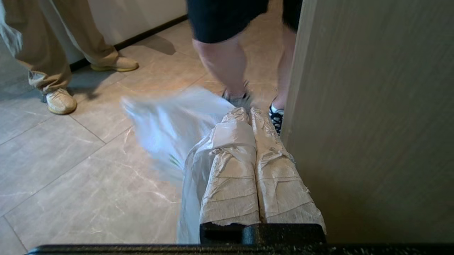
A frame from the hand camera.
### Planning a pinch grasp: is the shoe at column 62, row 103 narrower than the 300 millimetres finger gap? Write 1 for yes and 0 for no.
1

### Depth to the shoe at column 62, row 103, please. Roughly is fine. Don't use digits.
one thousand one hundred ninety-five millimetres

